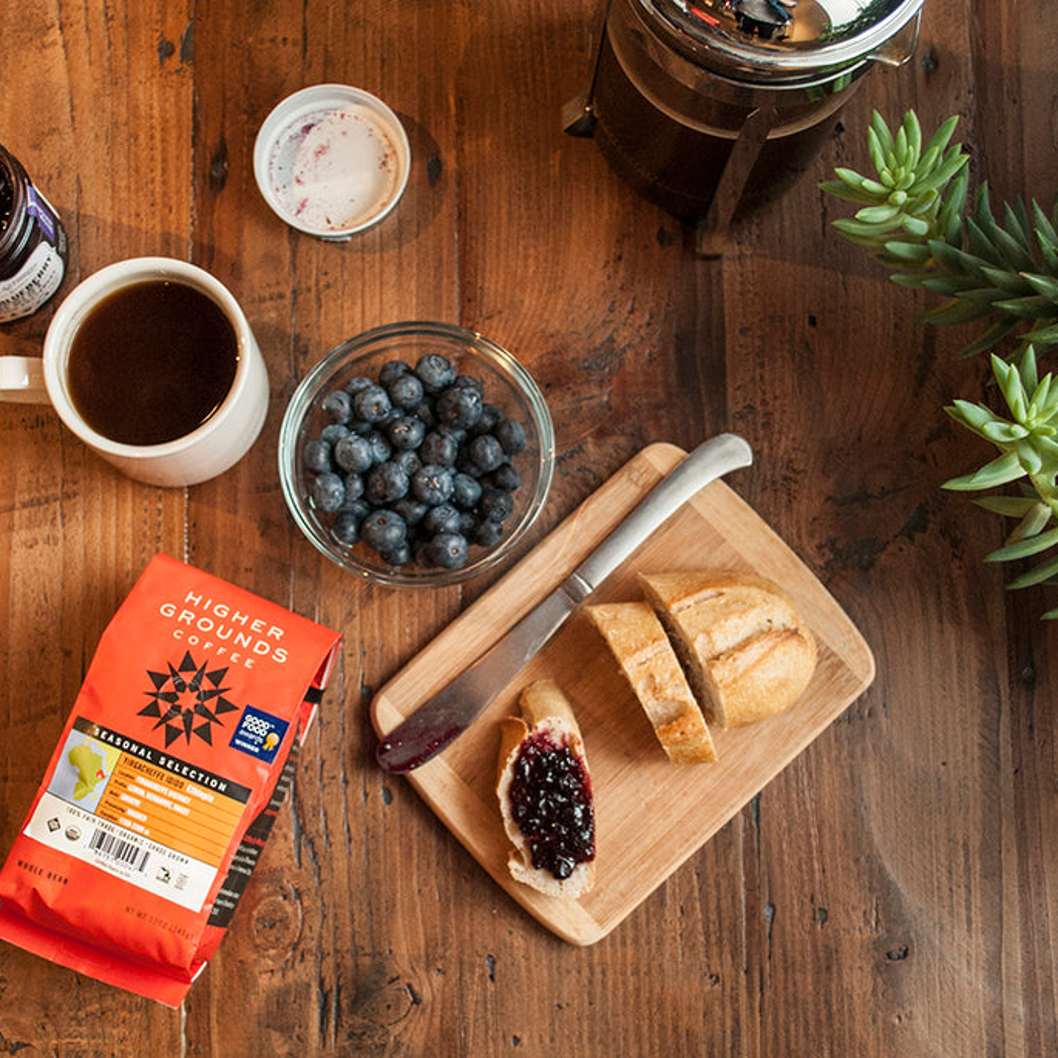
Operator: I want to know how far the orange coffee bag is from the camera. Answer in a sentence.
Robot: The orange coffee bag sits 55.1 cm from the camera.
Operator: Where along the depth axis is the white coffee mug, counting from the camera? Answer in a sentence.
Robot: The white coffee mug appears at a camera distance of 55.4 cm.
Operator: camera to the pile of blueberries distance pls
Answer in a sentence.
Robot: Along the camera's viewing axis, the pile of blueberries is 59.6 cm out.
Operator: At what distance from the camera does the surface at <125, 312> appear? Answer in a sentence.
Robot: Looking through the camera, the surface at <125, 312> is about 57.9 cm away.
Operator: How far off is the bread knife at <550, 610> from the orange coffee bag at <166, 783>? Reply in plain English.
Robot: Straight-line distance, the orange coffee bag at <166, 783> to the bread knife at <550, 610>: 18.2 cm.
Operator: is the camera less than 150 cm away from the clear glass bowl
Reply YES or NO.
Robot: YES.
